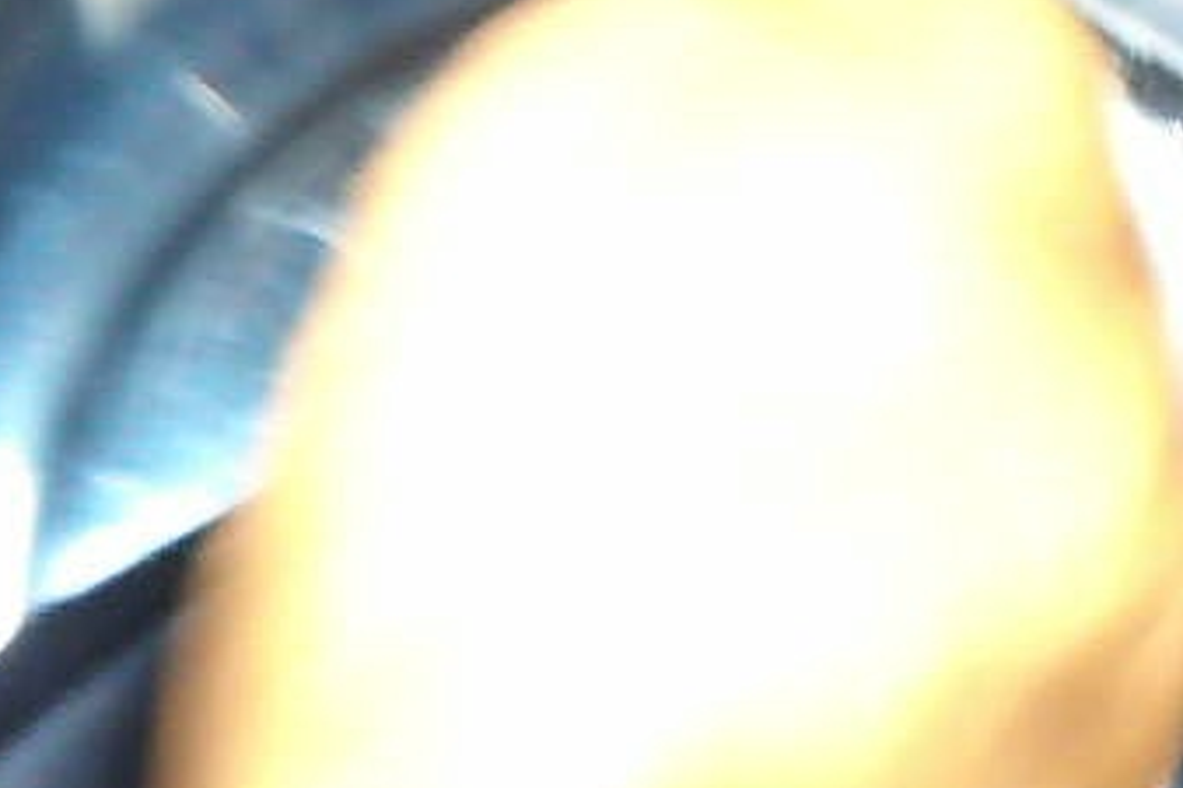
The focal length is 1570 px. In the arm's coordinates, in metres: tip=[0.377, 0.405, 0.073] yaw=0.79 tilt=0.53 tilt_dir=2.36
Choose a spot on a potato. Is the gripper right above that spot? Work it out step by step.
Potato: pixel (687, 506)
Where the gripper would land: (765, 524)
Error right in the picture ≈ -0.005 m
Error up in the picture ≈ 0.002 m
Picture right, in the arm's axes = (cos(yaw), sin(yaw)) = (cos(0.79), sin(0.79)) = (0.704, 0.710)
Picture up, in the arm's axes = (-sin(yaw), cos(yaw)) = (-0.710, 0.704)
Move = error right × picture right + error up × picture up = -0.005 × (0.704, 0.710) + 0.002 × (-0.710, 0.704) = (-0.005, -0.002) m
Target = tip + move = (0.377, 0.405) + (-0.005, -0.002) = (0.372, 0.403) m
Length of the move = √((-0.005)² + (-0.002)²) = 0.005 m
Lined up (within 0.02 m)? 0.005 < 0.02, so yes
